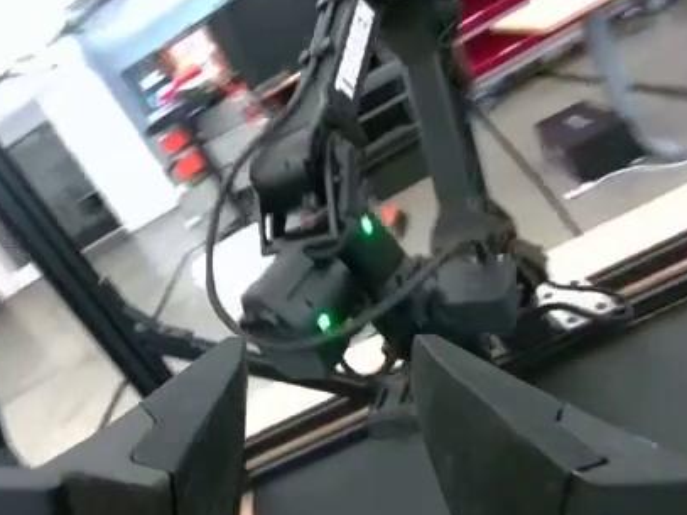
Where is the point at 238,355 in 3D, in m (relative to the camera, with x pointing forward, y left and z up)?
(0.093, 0.018, -0.017)

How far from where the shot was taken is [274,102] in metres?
4.115

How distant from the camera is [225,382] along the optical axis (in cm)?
8.0

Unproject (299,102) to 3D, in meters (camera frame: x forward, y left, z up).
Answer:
(0.411, 0.034, 0.117)

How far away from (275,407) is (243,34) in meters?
4.160

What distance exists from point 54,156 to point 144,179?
836mm

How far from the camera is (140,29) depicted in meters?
4.518

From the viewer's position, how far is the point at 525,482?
0.227ft

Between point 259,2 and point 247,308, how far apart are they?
14.545ft

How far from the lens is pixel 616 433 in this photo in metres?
0.070

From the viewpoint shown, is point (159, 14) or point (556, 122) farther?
point (159, 14)

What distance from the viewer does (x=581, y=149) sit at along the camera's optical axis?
8.590ft

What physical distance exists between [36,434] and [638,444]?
3.752 m

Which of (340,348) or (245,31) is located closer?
(340,348)

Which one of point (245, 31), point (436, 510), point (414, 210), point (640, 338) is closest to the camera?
point (436, 510)

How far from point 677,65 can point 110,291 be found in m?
3.616

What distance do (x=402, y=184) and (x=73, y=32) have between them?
10.444 ft

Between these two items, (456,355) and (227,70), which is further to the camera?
(227,70)

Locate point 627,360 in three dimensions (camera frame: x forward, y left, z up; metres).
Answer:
(0.527, -0.255, -0.094)

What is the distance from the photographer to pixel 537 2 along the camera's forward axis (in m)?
2.538

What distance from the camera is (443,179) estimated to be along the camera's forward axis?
0.535 metres

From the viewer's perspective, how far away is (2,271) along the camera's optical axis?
15.525ft

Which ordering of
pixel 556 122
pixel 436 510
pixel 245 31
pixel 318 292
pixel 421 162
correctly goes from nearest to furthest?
pixel 318 292 → pixel 436 510 → pixel 556 122 → pixel 421 162 → pixel 245 31
